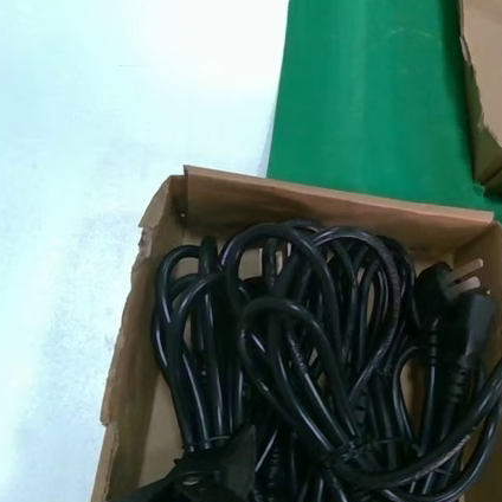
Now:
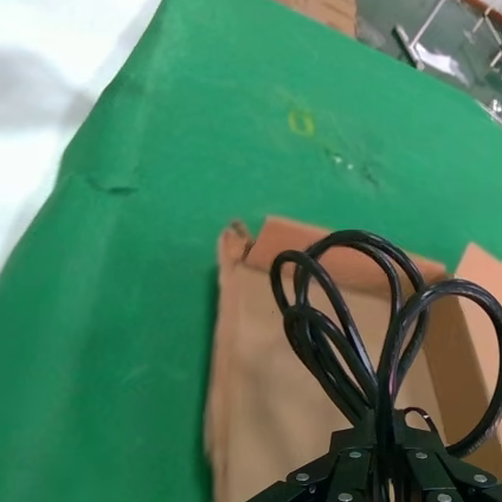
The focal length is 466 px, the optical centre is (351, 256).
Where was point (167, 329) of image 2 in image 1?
[412, 6]
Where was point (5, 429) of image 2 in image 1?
[329, 48]
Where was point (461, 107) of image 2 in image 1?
out of view
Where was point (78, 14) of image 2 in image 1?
out of view
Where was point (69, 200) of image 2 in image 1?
out of view
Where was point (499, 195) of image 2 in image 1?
out of view
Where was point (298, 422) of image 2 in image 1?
out of view
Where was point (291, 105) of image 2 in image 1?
out of view
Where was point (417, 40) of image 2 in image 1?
out of view
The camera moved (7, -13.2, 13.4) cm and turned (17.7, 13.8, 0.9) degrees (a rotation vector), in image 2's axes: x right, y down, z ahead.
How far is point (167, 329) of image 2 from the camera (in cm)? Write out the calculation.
Match in image 1: (412, 6)
Lens distortion: small
With the camera's turn undone = (412, 6) rotated by (-17.7, -13.8, -0.9) degrees = (295, 170)
Parallax in y = 170 - 329 = -159 px
Pixels from centre = 170 - 256 = -86 px
Depth = (focal length * move down - pixels from centre * move ahead) / parallax = (466 * (-13.2) - (-86) * 13.4) / (-159) = (-6151.2 - (-1152.4)) / (-159) = -4998.8 / (-159) = 31.4 cm
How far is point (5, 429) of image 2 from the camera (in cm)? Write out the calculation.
Match in image 1: (329, 48)
Lens distortion: too large to triangulate
Depth ~ 23.3 cm
